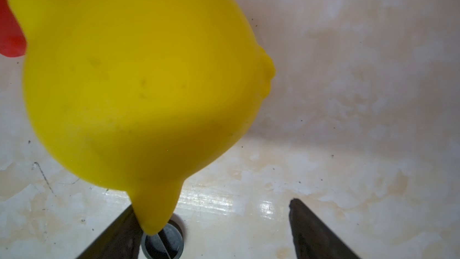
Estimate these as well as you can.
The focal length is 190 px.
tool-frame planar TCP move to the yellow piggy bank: left 2.2cm, up 7.0cm
